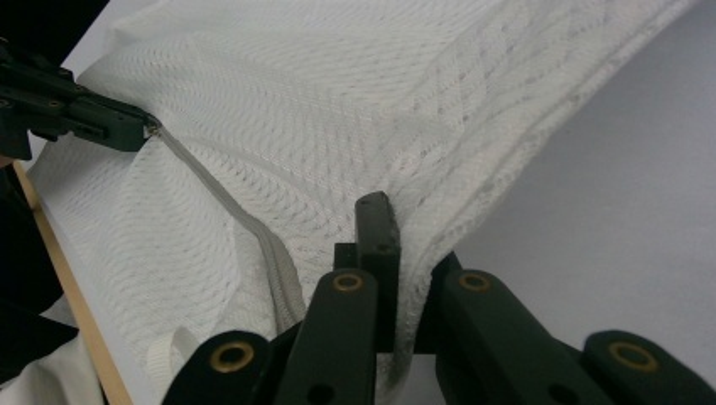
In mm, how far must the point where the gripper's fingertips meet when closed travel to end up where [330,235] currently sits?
38

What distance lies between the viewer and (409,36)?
16.6cm

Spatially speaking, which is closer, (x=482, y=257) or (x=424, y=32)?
(x=482, y=257)

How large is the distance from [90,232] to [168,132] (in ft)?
0.266

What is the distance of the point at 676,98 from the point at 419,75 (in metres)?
0.083

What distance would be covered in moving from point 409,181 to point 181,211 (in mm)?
136

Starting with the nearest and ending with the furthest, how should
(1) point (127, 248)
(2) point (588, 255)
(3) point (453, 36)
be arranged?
(2) point (588, 255), (3) point (453, 36), (1) point (127, 248)

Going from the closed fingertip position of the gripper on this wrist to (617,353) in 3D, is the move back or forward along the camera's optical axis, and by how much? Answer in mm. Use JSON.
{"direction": "back", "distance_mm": 59}

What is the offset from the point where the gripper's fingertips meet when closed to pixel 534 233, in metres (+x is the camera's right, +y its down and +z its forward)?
(0.047, 0.003, 0.004)

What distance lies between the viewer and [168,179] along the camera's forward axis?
0.214m

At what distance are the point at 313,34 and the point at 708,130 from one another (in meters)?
0.170

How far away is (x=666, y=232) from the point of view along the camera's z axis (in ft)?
0.330

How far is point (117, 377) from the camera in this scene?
179 millimetres

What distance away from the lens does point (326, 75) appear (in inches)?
6.97

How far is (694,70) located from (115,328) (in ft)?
0.857

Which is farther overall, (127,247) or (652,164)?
(127,247)

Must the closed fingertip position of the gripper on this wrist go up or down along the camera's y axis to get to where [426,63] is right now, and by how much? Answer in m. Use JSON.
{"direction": "up", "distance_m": 0.064}

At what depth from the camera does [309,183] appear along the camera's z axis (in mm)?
162

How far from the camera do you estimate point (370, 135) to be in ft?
0.492

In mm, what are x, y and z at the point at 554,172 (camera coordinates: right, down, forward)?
(64, -10, 119)

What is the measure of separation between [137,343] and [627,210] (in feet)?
0.679

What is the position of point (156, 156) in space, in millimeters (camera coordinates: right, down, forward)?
(-125, -29, 227)

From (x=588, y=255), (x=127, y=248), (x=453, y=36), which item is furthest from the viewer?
(x=127, y=248)

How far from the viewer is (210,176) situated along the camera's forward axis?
0.649ft

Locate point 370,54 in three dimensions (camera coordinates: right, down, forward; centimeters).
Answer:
(0.6, -6.9, 17.1)

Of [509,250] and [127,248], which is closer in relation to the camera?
[509,250]

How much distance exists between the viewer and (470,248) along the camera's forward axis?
122 mm
